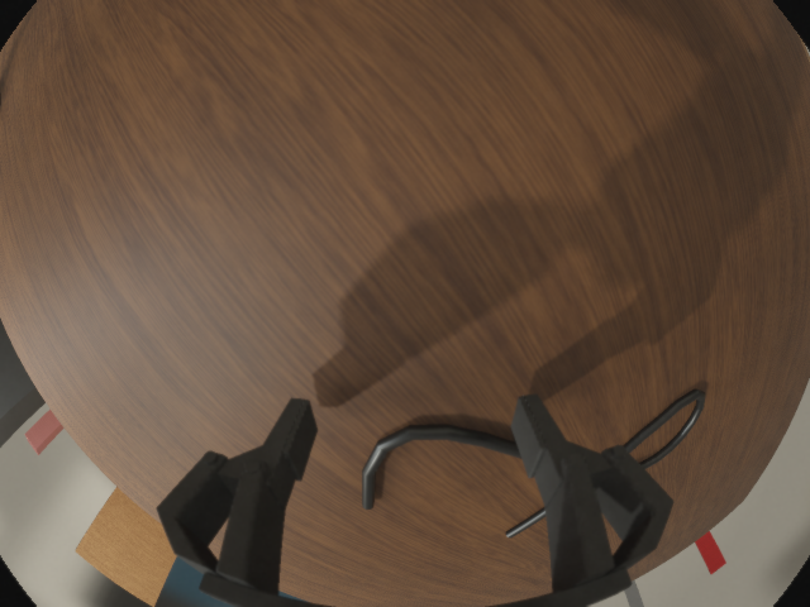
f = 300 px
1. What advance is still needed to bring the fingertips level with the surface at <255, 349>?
0.8 cm
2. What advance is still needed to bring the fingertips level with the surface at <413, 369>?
0.7 cm
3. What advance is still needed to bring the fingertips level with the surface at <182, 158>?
0.9 cm
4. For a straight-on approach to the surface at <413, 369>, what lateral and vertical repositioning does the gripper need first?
Left by 0.1 cm, up by 1.6 cm
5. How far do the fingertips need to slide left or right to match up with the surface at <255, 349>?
Left by 5.8 cm
